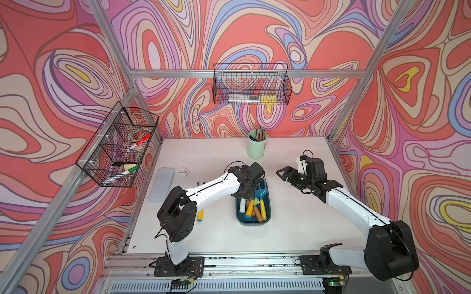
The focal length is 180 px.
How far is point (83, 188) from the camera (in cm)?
66.4
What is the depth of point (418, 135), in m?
0.67
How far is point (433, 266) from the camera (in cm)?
61.9
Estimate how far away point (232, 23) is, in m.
0.78
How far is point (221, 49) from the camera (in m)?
0.85
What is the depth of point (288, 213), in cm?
89.6
